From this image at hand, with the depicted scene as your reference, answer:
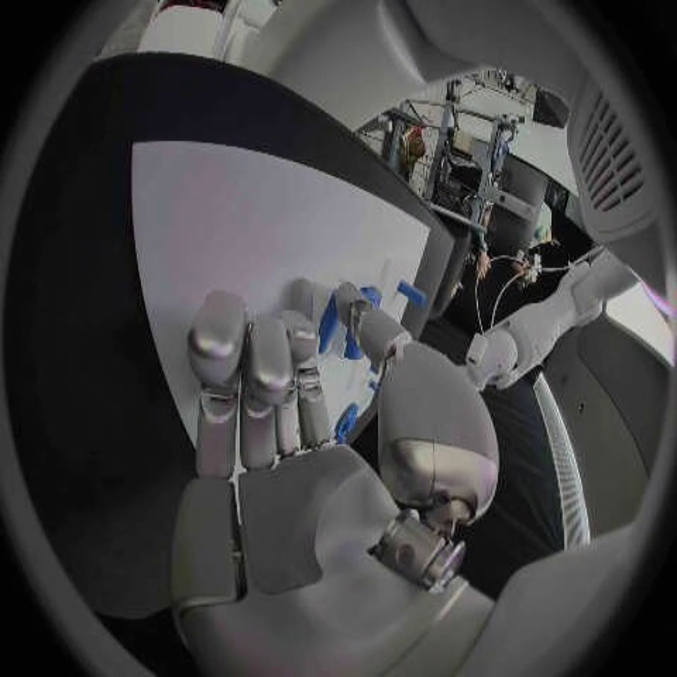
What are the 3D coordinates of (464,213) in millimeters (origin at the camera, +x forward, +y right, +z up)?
(1085, 968, 735)

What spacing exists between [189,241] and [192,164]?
0.03m

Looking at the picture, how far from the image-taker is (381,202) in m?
0.17

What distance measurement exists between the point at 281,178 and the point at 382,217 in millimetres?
122

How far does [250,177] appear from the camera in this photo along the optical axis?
3.04 inches

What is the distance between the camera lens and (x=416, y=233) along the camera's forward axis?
26.3 cm

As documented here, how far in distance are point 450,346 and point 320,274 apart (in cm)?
254.0

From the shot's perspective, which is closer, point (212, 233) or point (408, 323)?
point (212, 233)

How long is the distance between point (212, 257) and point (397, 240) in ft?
0.69

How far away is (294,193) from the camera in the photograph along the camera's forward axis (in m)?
0.10

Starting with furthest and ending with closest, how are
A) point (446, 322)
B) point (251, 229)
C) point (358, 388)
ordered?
point (446, 322)
point (358, 388)
point (251, 229)

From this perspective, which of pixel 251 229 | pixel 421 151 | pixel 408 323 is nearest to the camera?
pixel 251 229

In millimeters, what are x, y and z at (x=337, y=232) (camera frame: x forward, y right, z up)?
(141, 3, 67)

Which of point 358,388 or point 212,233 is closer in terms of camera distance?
point 212,233

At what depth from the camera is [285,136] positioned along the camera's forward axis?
0.08m

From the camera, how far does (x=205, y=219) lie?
0.07 meters

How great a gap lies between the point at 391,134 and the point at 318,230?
1.46 meters

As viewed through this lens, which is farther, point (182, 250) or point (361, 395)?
point (361, 395)

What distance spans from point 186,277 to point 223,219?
0.096 ft

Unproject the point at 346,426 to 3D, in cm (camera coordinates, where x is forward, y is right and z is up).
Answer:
(34.9, 2.5, -13.7)

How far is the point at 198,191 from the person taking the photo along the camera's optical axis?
0.204ft

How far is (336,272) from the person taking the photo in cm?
16.1

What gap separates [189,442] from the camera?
0.371 ft
